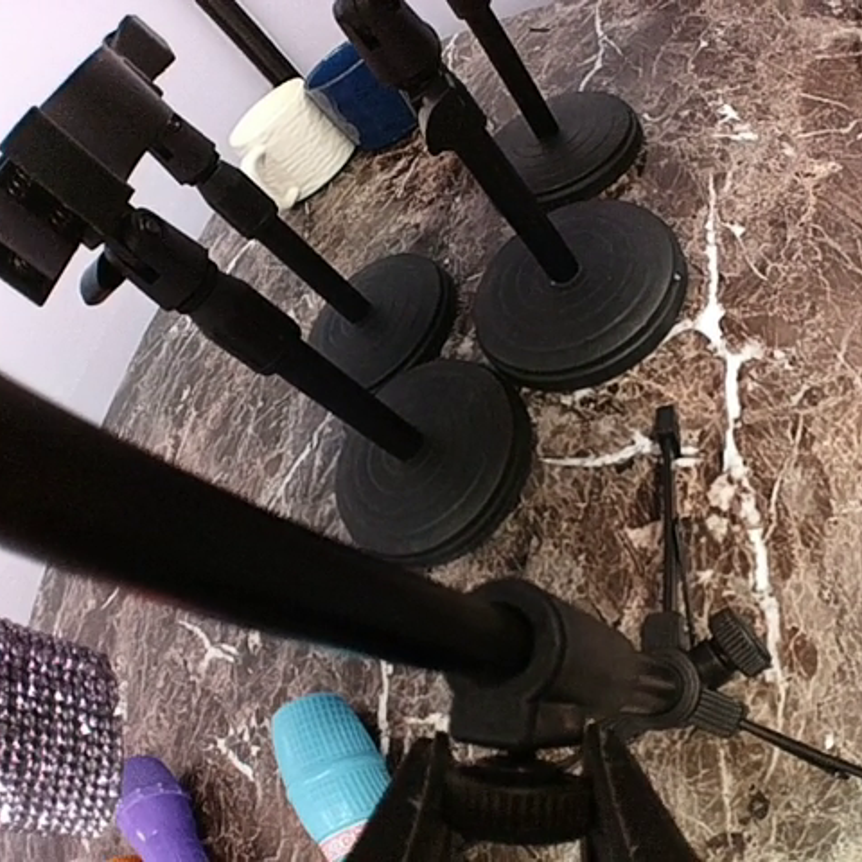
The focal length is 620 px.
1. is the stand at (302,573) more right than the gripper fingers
no
